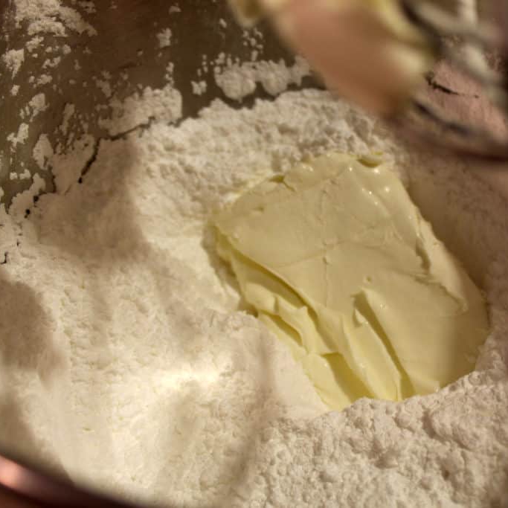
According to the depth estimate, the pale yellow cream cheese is 28.2 cm from the camera.
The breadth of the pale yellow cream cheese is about 5.4 cm.
